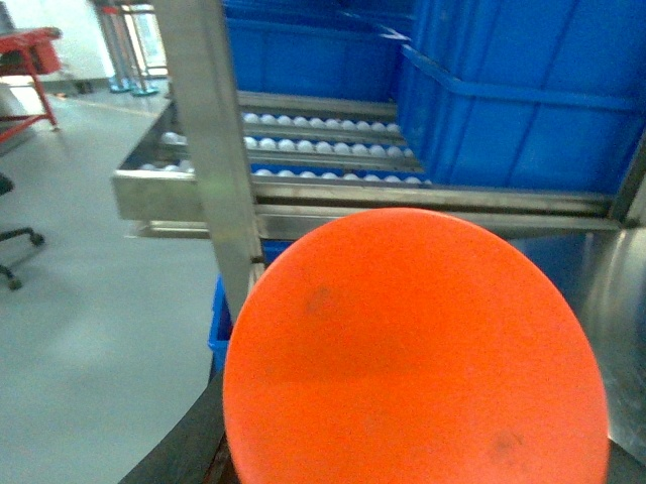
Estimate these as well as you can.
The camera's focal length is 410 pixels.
[request] From the camera, how far is the orange disc at pixel (414,353) in centimeters?
[reply] 6.9
[request] Can you estimate how far the surface at (355,314) is from the orange disc at pixel (414,353) in centimeters?
[reply] 1.2
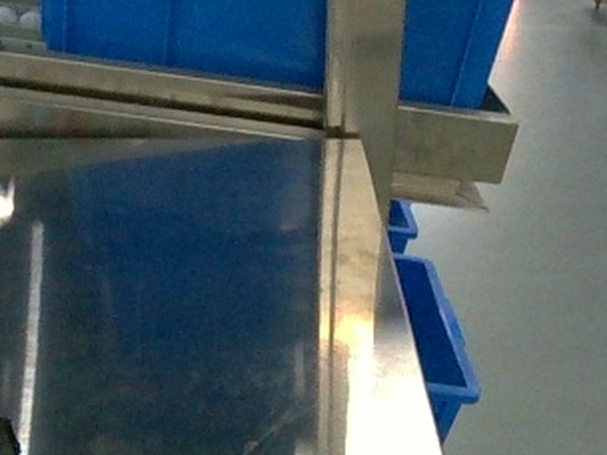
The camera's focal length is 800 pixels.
[request] From the camera, how far is the surface at (114,444) in centimeters?
[reply] 38.7
[request] Can you estimate how far the surface at (218,150) is from the surface at (444,386) in centimeters?
[reply] 52.9
